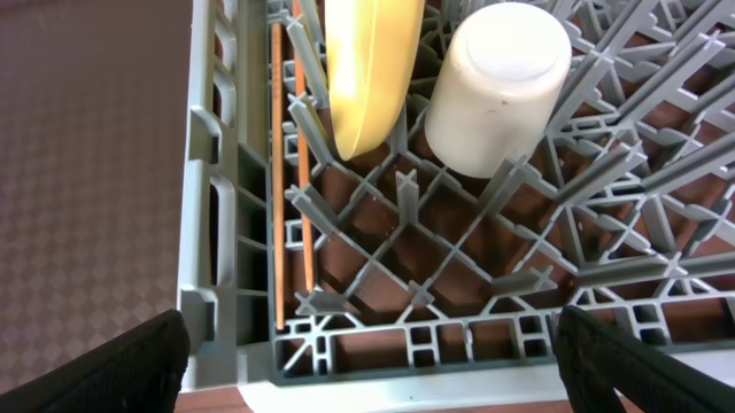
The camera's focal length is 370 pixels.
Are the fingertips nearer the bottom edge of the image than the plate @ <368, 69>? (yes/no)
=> Yes
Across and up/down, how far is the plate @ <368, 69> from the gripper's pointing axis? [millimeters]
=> right: 1, then up: 59
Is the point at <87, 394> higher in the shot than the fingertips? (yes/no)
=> No
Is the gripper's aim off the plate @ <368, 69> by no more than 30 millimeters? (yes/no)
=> No
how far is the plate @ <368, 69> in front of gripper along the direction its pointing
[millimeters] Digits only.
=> 77
